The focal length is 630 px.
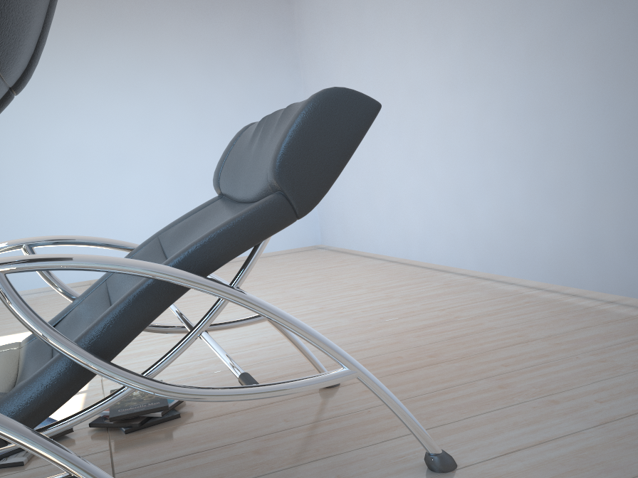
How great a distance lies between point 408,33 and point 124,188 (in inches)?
119

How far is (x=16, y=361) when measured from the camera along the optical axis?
5.64 feet

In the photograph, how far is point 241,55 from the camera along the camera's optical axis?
6225mm

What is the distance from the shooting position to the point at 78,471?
3.44 feet

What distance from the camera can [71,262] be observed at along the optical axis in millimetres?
1227

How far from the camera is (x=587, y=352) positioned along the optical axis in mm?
2319

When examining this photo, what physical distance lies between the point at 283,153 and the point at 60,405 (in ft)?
2.32

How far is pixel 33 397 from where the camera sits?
1254mm

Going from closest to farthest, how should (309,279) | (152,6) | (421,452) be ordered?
(421,452) < (309,279) < (152,6)

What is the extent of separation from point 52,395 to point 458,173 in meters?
3.22

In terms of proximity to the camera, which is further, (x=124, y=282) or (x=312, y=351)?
(x=312, y=351)

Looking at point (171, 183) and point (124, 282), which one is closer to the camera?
point (124, 282)

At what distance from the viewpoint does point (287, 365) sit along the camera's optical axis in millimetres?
2588

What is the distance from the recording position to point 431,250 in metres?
4.51

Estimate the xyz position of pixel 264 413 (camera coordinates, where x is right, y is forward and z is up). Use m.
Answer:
(-0.18, 2.07, -0.58)

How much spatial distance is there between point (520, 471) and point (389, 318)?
170 cm

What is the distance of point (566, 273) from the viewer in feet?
10.7

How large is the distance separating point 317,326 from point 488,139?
153cm

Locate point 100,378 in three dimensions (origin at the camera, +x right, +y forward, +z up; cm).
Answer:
(-94, 271, -60)

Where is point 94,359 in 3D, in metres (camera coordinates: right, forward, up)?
(-0.45, 1.25, -0.24)

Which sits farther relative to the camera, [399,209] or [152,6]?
[152,6]

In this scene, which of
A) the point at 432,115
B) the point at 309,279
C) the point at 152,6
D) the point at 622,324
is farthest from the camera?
the point at 152,6

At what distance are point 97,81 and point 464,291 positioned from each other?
397 centimetres
